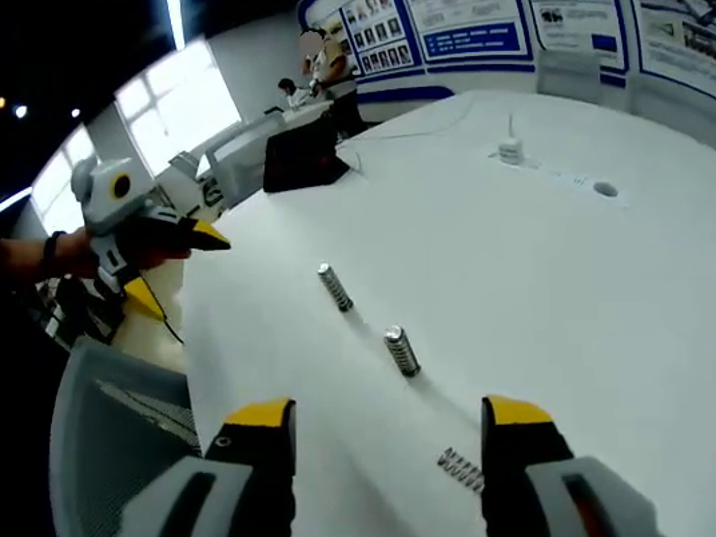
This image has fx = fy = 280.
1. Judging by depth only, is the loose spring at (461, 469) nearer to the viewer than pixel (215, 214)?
Yes.
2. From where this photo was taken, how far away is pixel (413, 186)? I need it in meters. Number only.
0.432
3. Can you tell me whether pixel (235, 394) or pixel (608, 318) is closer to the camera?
pixel (608, 318)
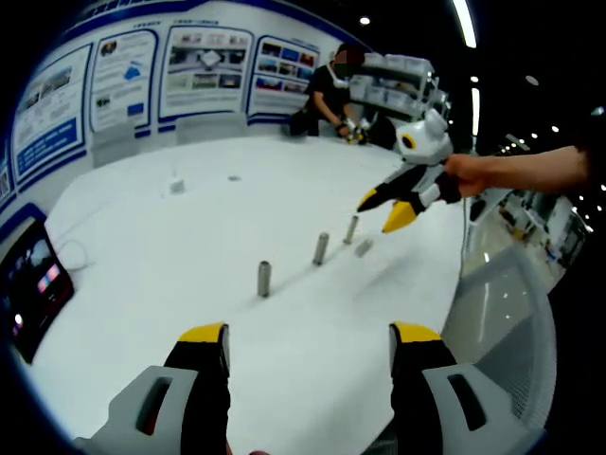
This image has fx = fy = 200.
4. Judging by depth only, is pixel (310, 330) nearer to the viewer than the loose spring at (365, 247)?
Yes.
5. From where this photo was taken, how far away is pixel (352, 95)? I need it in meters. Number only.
2.331
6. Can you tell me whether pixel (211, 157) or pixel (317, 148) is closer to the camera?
pixel (211, 157)
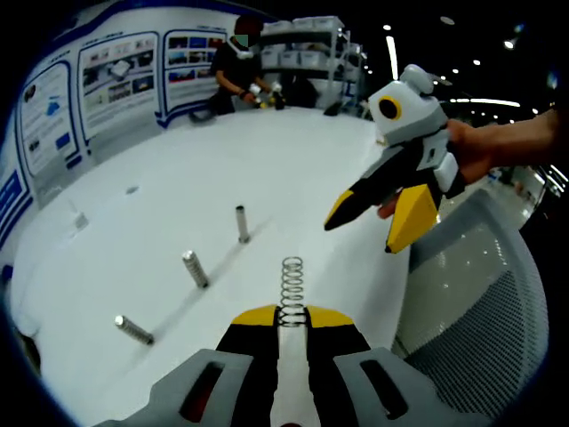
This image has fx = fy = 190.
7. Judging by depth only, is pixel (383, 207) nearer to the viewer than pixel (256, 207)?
Yes.
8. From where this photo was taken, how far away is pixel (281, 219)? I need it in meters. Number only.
0.307
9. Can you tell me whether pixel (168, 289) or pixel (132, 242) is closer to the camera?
pixel (168, 289)
